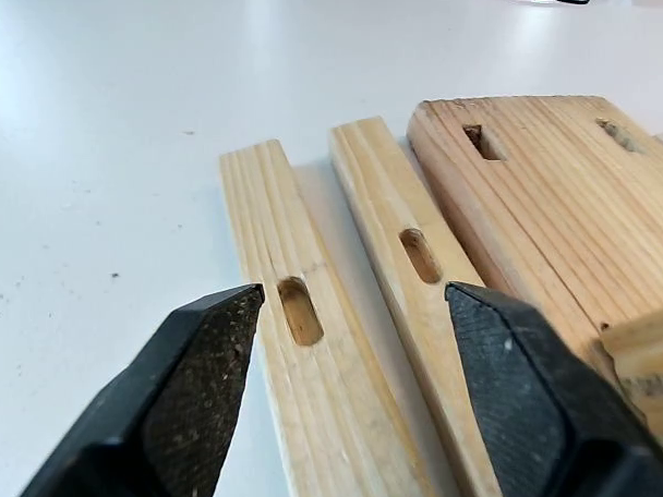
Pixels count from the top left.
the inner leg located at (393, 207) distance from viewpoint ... 6 in
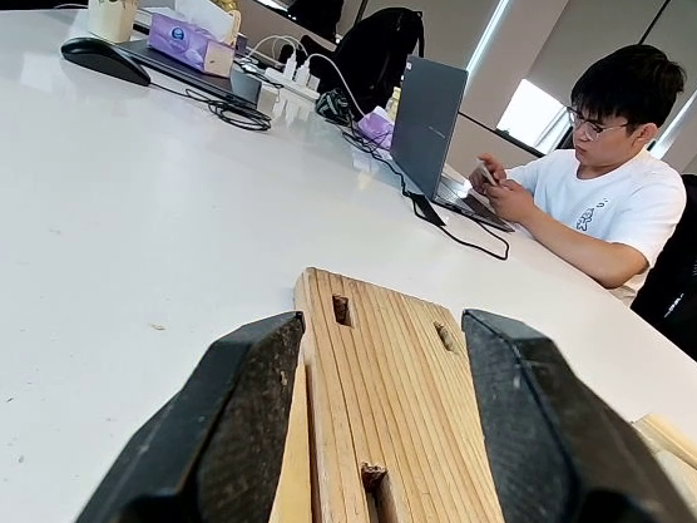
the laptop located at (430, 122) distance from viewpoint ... 32 in
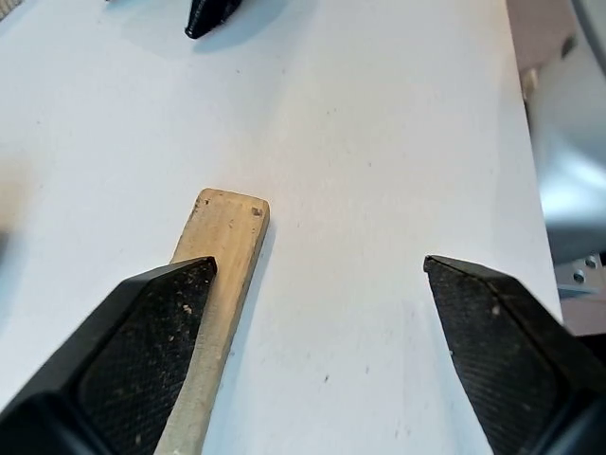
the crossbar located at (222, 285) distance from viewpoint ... 4 in
